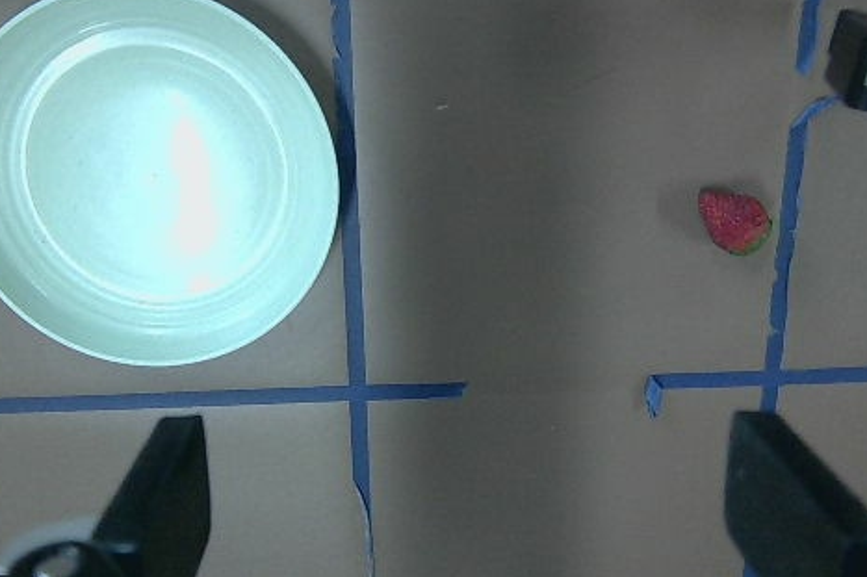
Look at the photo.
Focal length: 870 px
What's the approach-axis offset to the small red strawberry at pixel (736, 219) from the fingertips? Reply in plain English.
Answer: Along the gripper's pointing direction, the small red strawberry at pixel (736, 219) lies ahead of the fingertips by 297 mm.
